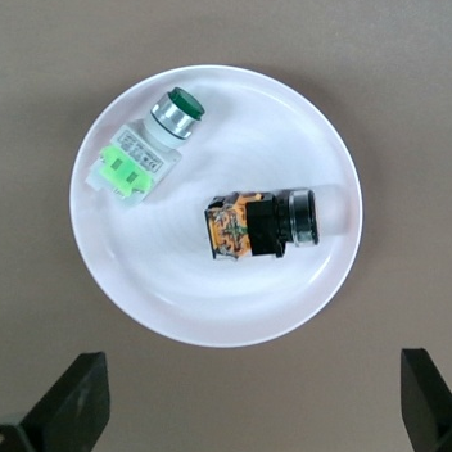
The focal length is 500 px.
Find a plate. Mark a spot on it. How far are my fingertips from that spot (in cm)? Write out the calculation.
Where the fingertips would meet: pixel (253, 358), depth ≈ 16.4 cm
Plate: pixel (262, 138), depth ≈ 31.3 cm
Ahead = object depth - fingertip depth = 31.3 - 16.4 = 14.9 cm
Right of the fingertips ≈ -0.4 cm
Down from the fingertips ≈ -8.5 cm
Total distance = √(ahead² + right² + down²) = √(14.9² + (-0.4)² + (-8.5)²) = 17.2 cm
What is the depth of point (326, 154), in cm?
31.2
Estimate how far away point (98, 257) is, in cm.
32.6
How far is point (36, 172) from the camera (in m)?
0.329
